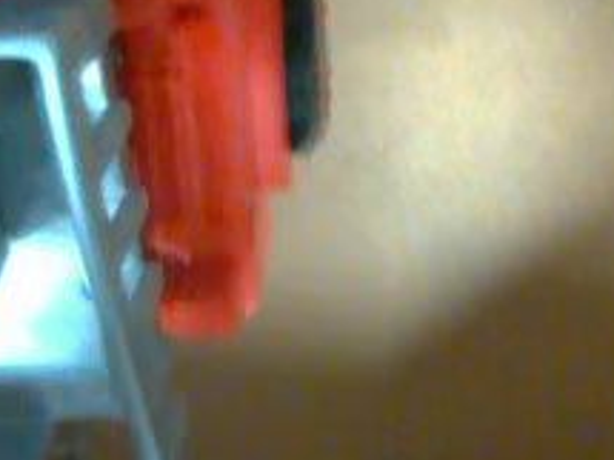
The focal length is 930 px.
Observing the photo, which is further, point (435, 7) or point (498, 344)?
point (498, 344)

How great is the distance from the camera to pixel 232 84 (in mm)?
89

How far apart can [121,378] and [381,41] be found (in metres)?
0.078

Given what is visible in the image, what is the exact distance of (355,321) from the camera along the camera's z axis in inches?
6.37

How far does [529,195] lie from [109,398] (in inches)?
3.44

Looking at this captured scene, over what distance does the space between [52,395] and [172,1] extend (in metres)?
0.037

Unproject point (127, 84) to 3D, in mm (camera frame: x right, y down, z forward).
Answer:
(-16, -13, 83)

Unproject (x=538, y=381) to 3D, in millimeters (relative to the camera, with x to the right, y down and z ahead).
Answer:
(42, 27, 167)

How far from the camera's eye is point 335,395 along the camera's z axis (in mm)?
169

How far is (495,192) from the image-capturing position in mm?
151

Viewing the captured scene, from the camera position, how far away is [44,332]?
0.267ft

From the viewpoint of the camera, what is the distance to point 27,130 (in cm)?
7.2

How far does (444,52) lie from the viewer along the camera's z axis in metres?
0.141

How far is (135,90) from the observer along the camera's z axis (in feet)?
0.275

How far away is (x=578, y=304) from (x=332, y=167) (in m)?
0.050

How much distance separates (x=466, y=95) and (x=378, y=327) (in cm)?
4.4

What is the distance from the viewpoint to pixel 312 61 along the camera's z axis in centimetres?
11.1

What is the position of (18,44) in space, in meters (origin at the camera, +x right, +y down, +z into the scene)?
(-0.019, -0.013, 0.064)

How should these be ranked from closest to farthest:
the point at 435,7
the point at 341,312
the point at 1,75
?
the point at 1,75
the point at 435,7
the point at 341,312

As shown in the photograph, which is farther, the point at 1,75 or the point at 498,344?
the point at 498,344

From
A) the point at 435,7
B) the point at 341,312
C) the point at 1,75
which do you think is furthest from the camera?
the point at 341,312

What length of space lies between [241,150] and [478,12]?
2.40 inches

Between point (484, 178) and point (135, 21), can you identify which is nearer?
point (135, 21)
